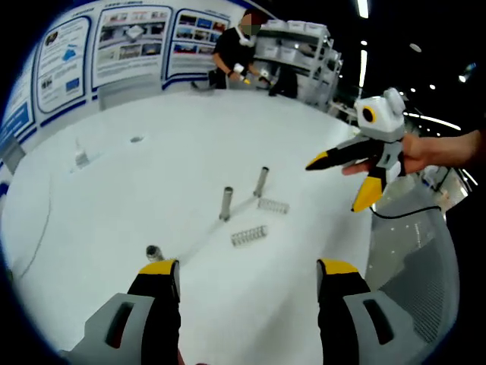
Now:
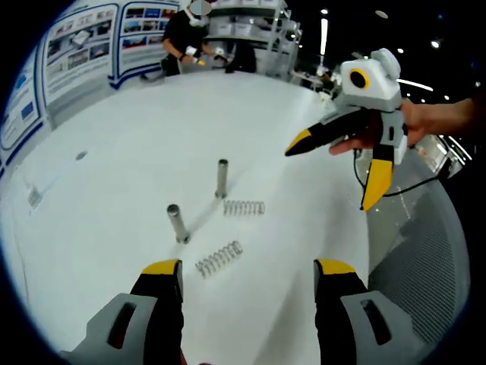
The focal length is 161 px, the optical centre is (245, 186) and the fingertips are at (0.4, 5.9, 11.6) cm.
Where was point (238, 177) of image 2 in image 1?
[274, 183]
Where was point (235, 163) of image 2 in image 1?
[271, 173]
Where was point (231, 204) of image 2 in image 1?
[264, 201]
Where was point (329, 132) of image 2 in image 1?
[342, 156]
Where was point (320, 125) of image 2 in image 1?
[335, 149]
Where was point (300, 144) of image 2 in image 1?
[318, 162]
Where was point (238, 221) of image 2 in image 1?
[267, 215]
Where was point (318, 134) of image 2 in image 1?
[333, 156]
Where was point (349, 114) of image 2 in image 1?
[360, 143]
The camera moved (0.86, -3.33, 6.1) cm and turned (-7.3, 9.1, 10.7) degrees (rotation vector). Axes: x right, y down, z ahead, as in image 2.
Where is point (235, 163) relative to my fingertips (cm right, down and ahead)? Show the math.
Same point in image 1: (271, 173)
Lens distortion: too large to triangulate
Depth ≈ 27.1 cm
Right of the camera = (x − centre x) × depth ÷ focal length = (235 − 245) × 27.1 ÷ 161 = -1.7 cm
Down from the camera = (y − centre y) × depth ÷ focal length = (163 − 186) × 27.1 ÷ 161 = -3.9 cm
Offset = (right, down, depth) − fingertips = (-1.7, -3.9, 27.1) − (0.4, 5.9, 11.6) = (-2.1, -9.8, 15.5) cm
Between the fingers? no
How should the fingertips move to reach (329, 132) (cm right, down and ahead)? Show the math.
Same point in image 1: (342, 156)
Lens distortion: too large to triangulate
Depth ≈ 18.7 cm
Right of the camera ≈ 11.2 cm
Down from the camera ≈ -7.1 cm
Offset = (right, down, depth) − fingertips = (11.2, -7.1, 18.7) − (0.4, 5.9, 11.6) = (10.8, -13.0, 7.1) cm
Between the fingers? no
